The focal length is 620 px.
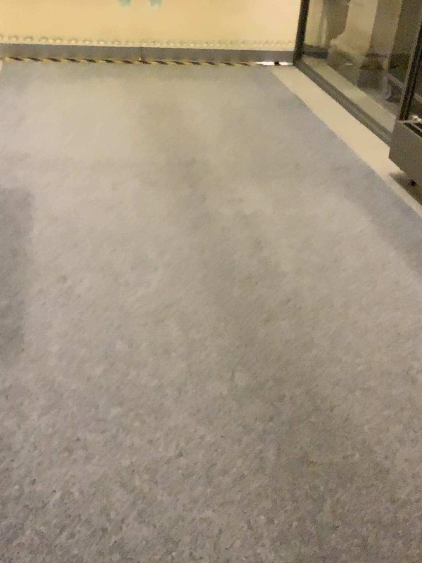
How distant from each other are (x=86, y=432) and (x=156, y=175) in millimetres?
1821

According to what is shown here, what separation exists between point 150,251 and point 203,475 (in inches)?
47.6

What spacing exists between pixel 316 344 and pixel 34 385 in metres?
0.95

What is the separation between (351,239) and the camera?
2.85 meters

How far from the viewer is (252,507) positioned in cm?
158

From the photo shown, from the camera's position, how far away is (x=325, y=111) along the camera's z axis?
444cm

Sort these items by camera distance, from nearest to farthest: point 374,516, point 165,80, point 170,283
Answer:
point 374,516
point 170,283
point 165,80

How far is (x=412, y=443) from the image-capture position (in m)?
1.80

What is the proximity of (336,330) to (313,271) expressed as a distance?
0.41m

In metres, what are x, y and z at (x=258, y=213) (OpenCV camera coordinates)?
(0.23, -0.33, 3.02)

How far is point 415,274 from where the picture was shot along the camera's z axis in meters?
2.61

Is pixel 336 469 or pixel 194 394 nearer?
pixel 336 469

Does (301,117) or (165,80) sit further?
(165,80)

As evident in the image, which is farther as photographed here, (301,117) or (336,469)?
(301,117)

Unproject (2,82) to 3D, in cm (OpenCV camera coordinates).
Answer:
(-147, -140, 449)

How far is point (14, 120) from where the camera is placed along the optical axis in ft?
12.7

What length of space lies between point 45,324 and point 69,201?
970 millimetres

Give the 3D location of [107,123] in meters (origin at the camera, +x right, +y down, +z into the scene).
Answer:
(-0.64, -0.98, 3.93)

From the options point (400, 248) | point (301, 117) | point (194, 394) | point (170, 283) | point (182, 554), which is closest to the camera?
point (182, 554)

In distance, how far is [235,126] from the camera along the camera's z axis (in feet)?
13.3

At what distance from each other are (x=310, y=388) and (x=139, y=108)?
9.18 ft

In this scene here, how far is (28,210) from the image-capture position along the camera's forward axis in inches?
114

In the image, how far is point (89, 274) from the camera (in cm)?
247
